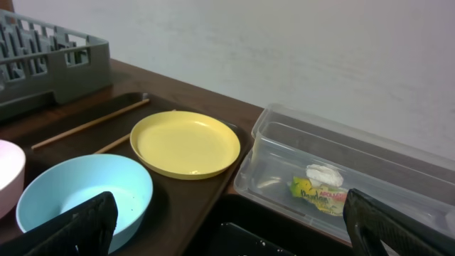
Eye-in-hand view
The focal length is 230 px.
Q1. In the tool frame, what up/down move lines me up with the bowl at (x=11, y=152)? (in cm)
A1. down: 6.4

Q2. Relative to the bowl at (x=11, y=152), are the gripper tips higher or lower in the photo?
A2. lower

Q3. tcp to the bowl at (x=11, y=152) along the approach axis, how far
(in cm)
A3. 15.2

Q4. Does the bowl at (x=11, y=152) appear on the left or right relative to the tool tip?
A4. left

